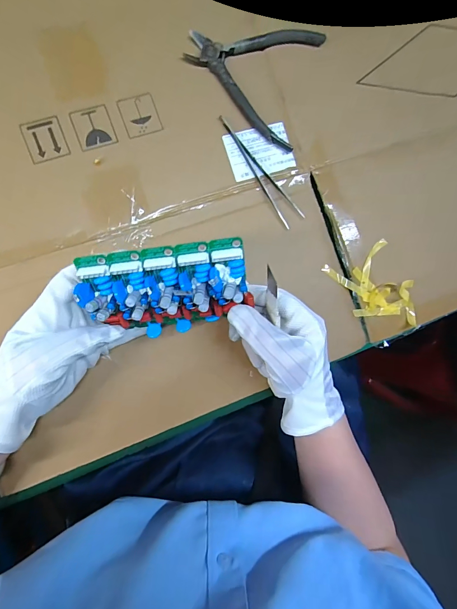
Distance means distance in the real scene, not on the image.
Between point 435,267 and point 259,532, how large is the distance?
33.0 cm

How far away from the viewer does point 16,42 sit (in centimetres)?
31.9

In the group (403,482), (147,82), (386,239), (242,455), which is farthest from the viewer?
(403,482)

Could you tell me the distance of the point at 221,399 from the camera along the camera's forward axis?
1.083ft

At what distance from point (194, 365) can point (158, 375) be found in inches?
1.45

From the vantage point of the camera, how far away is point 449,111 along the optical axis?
0.382 meters

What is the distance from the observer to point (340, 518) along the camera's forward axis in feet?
1.027

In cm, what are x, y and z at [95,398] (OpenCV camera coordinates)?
(-12.7, 9.0, 31.0)

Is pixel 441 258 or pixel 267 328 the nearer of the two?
pixel 267 328

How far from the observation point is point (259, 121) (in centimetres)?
33.5

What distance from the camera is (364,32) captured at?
368mm

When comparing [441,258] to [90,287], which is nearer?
[90,287]

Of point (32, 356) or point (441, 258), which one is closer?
point (32, 356)

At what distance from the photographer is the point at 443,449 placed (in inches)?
45.73

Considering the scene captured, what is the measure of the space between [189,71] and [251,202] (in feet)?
0.475

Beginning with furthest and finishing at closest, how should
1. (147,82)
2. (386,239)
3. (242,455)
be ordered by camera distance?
1. (242,455)
2. (386,239)
3. (147,82)

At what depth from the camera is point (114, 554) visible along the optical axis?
0.815 feet

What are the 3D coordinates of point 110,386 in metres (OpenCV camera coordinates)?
(-0.113, 0.079, 0.312)

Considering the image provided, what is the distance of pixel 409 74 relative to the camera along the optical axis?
0.373 meters

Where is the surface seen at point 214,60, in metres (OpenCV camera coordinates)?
(-0.014, -0.247, 0.329)

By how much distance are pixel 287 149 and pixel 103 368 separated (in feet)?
0.965

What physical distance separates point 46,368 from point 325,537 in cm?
27.7

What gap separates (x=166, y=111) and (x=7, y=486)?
38.9 centimetres
